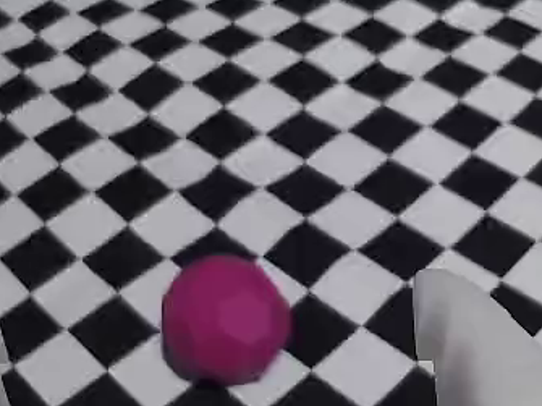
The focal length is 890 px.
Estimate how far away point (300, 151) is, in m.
0.304
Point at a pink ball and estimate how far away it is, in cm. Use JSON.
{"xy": [224, 312], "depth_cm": 21.5}
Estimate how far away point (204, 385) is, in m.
0.232
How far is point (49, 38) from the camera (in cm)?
36.2
